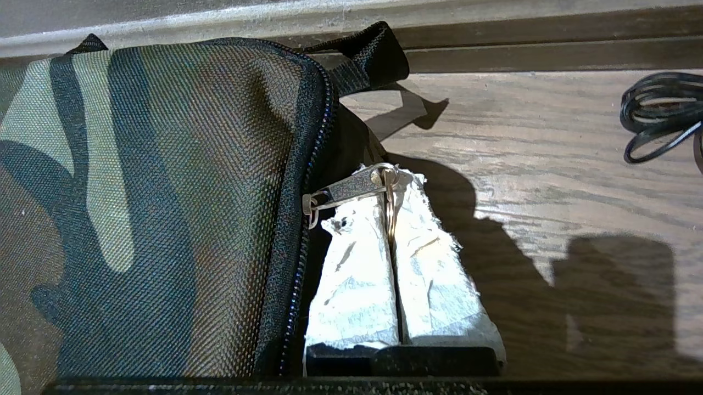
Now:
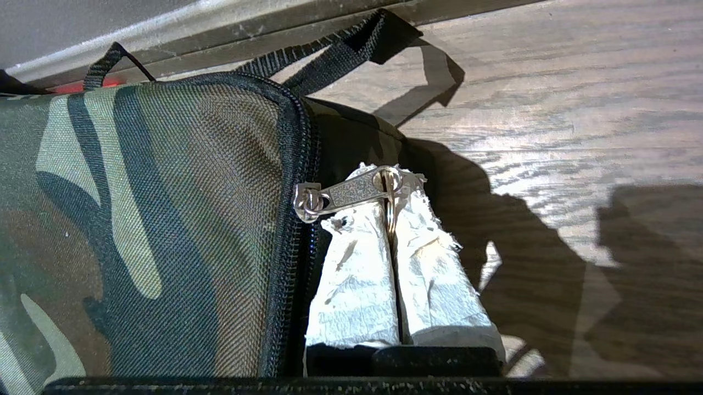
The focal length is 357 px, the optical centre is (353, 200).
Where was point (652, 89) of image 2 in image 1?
[558, 165]
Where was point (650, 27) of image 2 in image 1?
[561, 111]
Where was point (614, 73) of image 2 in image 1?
[530, 145]
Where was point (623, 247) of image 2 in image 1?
[521, 304]
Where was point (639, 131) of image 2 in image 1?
[544, 200]
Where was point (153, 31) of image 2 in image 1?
[118, 35]
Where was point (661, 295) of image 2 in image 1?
[547, 353]
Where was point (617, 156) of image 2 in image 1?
[524, 220]
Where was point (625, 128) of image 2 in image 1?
[534, 195]
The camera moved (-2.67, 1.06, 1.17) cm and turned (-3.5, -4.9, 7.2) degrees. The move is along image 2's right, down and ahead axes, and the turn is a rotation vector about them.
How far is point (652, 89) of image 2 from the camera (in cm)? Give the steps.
Same point in image 1: (558, 165)
Lens distortion: small
Corrected for the turn = (558, 165) rotated by (3.5, 4.9, -7.2) degrees = (595, 111)
Parallax in x = 595 − 652 = -57 px
Pixels from centre = 595 − 353 = 242 px
Depth = (focal length × move right − pixels from centre × move ahead) ÷ parallax = (357 × (-2.67) − 242 × 1.17) ÷ (-57) = (-953.19 − 283.14) ÷ (-57) = -1236.33 ÷ (-57) = 21.7 cm
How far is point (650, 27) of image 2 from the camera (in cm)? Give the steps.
Same point in image 1: (561, 111)
Lens distortion: small
Corrected for the turn = (561, 111) rotated by (3.5, 4.9, -7.2) degrees = (593, 52)
Parallax in x = 593 − 650 = -57 px
Pixels from centre = 593 − 353 = 240 px
Depth = (focal length × move right − pixels from centre × move ahead) ÷ parallax = (357 × (-2.67) − 240 × 1.17) ÷ (-57) = (-953.19 − 280.8) ÷ (-57) = -1233.99 ÷ (-57) = 21.6 cm
